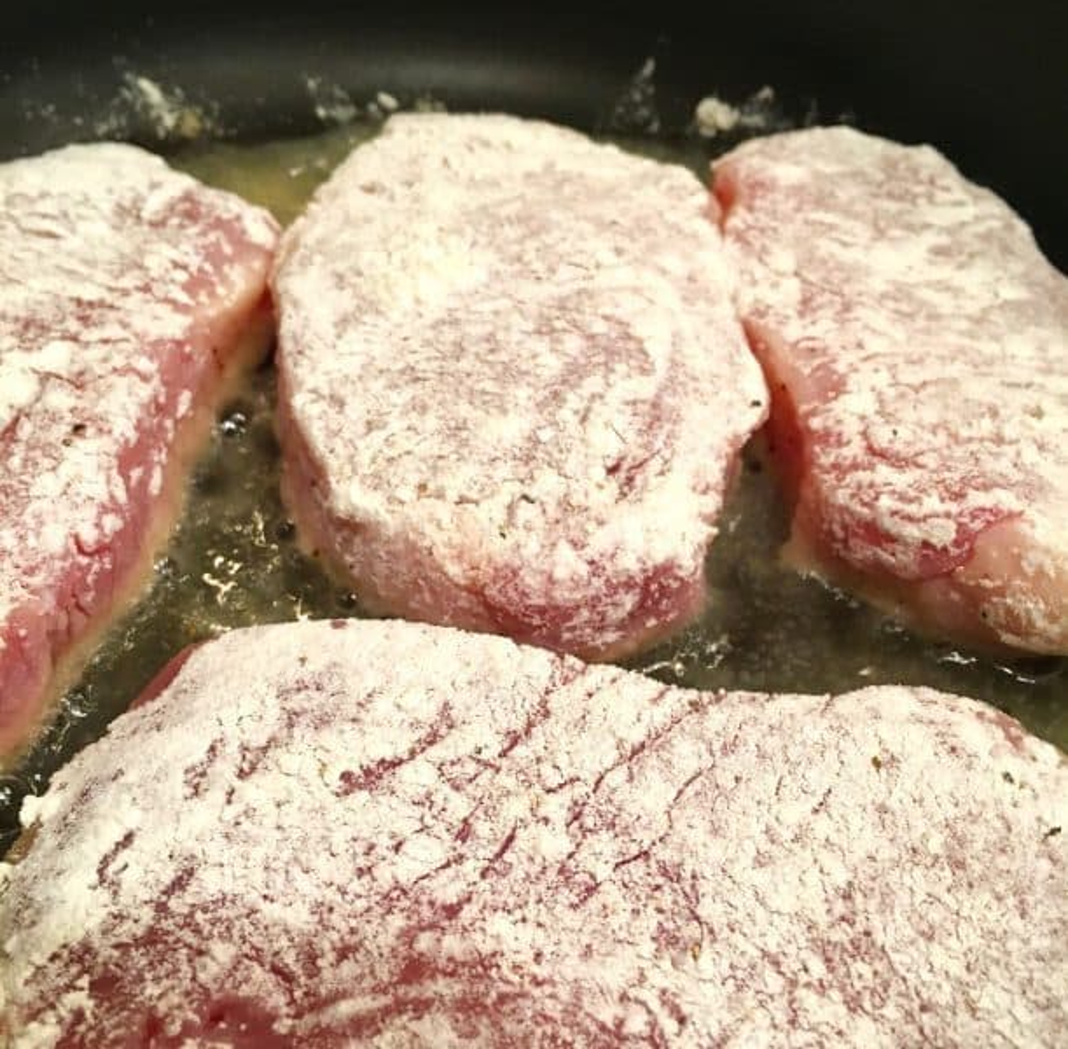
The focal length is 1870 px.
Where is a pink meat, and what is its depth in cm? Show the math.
Pixel: (511, 383)
Edges: (427, 116), (600, 656)
Span in the image = √((600 − 427)² + (656 − 116)²) = 567 px
Actual span ≈ 9.3 cm
Depth = focal length × actual span / span in the image = 1870 × 9.3 / 567 = 30.7 cm
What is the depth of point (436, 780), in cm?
26.5
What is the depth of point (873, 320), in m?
0.32
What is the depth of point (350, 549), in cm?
30.4
